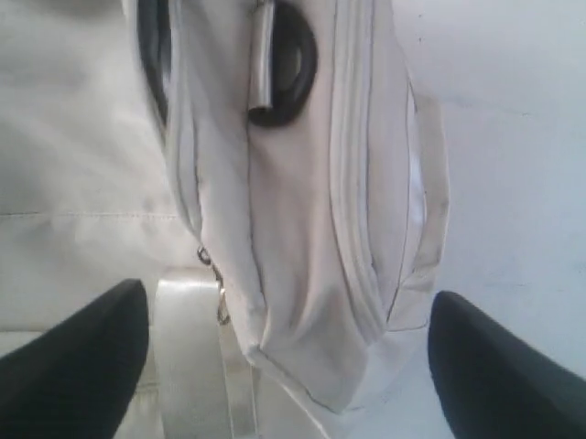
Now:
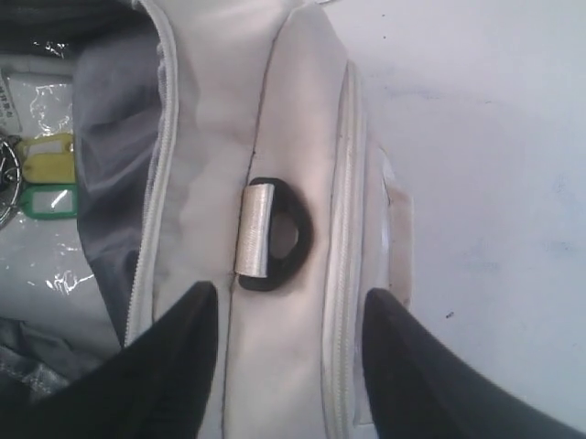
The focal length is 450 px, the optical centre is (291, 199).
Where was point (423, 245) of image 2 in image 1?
[454, 257]
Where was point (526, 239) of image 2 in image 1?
[564, 255]
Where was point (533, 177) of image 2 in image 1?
[573, 190]
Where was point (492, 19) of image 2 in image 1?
[534, 20]
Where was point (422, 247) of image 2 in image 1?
[453, 259]
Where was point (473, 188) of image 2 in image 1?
[510, 199]
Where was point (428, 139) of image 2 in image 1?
[462, 145]
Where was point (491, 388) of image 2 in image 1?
on the gripper
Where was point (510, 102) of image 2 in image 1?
[551, 109]
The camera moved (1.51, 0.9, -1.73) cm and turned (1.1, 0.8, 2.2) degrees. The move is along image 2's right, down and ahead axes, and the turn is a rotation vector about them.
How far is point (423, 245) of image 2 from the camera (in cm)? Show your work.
Match in image 1: (454, 257)
Lens distortion: small
Corrected for the turn = (454, 257) rotated by (-1.1, -0.8, -2.2) degrees = (450, 259)
Parallax in x = 450 - 423 = 27 px
Pixels from centre = 450 - 291 = 159 px
Depth = (focal length * move right - pixels from centre * move ahead) / parallax = (450 * 1.51 - 159 * (-1.73)) / 27 = (679.5 - (-275.07)) / 27 = 954.57 / 27 = 35.4 cm
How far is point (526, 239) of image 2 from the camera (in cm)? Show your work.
Match in image 1: (564, 255)
Lens distortion: small
Corrected for the turn = (564, 255) rotated by (-1.1, -0.8, -2.2) degrees = (558, 253)
Parallax in x = 558 - 526 = 32 px
Pixels from centre = 558 - 291 = 267 px
Depth = (focal length * move right - pixels from centre * move ahead) / parallax = (450 * 1.51 - 267 * (-1.73)) / 32 = (679.5 - (-461.91)) / 32 = 1141.41 / 32 = 35.7 cm
